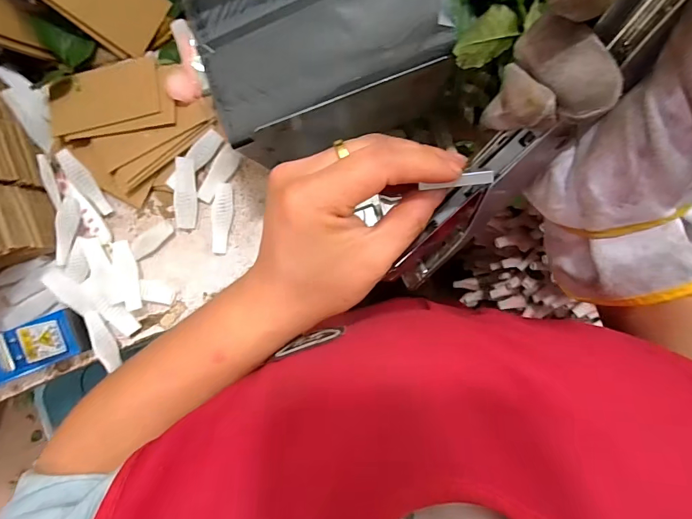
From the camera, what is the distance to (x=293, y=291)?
0.195 metres

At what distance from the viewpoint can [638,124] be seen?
161 millimetres

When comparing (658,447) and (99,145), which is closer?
(658,447)

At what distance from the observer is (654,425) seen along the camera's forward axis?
6.13 inches

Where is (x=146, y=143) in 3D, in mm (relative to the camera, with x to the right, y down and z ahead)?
(-250, -146, 504)

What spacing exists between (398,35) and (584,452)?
12.96 inches

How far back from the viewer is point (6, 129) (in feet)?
1.621

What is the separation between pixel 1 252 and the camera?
1.462 feet

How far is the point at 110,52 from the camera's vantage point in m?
0.514

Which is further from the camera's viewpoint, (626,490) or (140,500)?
(140,500)

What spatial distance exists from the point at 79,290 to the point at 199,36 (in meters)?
0.360

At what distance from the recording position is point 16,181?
48.8cm

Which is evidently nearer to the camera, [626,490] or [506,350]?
[626,490]

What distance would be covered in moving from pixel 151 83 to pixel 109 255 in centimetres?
22.5

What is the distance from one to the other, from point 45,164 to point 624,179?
62.2 cm

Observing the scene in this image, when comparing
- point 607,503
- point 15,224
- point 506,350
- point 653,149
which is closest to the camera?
point 607,503

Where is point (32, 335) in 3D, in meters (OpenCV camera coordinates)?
(-0.365, 0.088, 0.469)

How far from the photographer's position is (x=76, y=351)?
1.704 feet

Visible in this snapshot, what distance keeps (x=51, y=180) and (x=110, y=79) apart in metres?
0.150

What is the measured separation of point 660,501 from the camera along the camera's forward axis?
0.443 ft

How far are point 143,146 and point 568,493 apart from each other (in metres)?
0.542

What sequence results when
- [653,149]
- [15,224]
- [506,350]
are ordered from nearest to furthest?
[653,149] → [506,350] → [15,224]

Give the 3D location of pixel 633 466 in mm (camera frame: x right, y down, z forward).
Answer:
(103, 74, 144)
